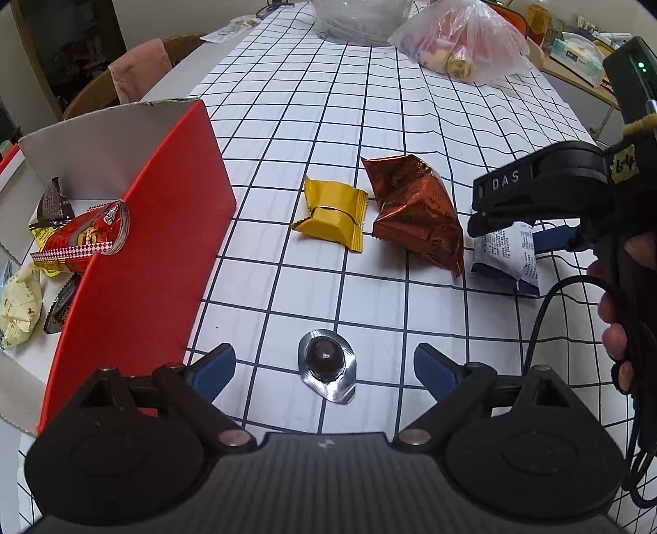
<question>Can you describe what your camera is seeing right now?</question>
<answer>My gripper is over a table with a white and black grid covering, where wrapped sweets and an unwrapped dark candy lie beside a red and white box, while a hand holds a black device on the right.</answer>
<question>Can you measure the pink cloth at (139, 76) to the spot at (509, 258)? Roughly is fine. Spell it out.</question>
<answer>Seven hundred ninety-eight millimetres</answer>
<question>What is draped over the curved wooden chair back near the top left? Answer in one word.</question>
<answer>Towel</answer>
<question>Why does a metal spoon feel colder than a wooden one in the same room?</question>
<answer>Metal conducts heat away from your skin faster than wood does, so it feels colder even at the same temperature.</answer>
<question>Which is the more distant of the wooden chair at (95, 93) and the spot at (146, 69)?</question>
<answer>The spot at (146, 69)</answer>
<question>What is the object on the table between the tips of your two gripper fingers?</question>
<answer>It is a small round dark brown candy sitting on a piece of silver foil.</answer>
